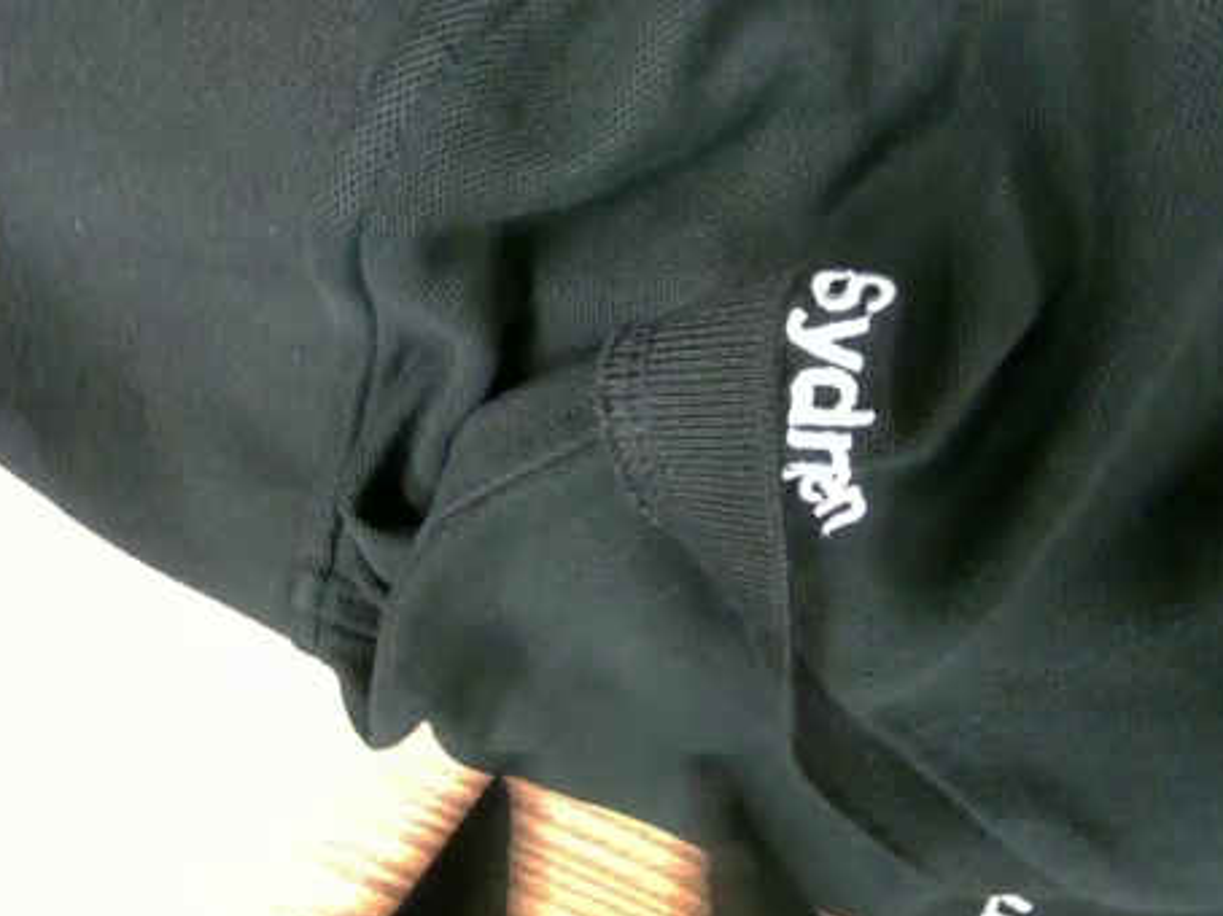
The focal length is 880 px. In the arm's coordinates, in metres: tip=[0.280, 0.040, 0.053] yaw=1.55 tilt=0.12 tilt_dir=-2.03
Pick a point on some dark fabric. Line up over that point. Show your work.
Dark fabric: pixel (790, 386)
Going straight down, the gripper lands at: (640, 604)
Gap right in the picture ≈ 0.018 m
Gap up in the picture ≈ 0.038 m
Picture right, in the arm's axes = (cos(yaw), sin(yaw)) = (cos(1.55), sin(1.55)) = (0.021, 1.000)
Picture up, in the arm's axes = (-sin(yaw), cos(yaw)) = (-1.000, 0.021)
Move = gap right * picture right + gap up * picture up = 0.018 * (0.021, 1.000) + 0.038 * (-1.000, 0.021) = (-0.038, 0.019) m
Goal = tip + move = (0.280, 0.040) + (-0.038, 0.019) = (0.242, 0.059) m
Distance to move = sqrt((-0.038)^2 + 0.019^2) = 0.042 m
Lined up already (within 0.02 m)? 0.042 >= 0.02, so no
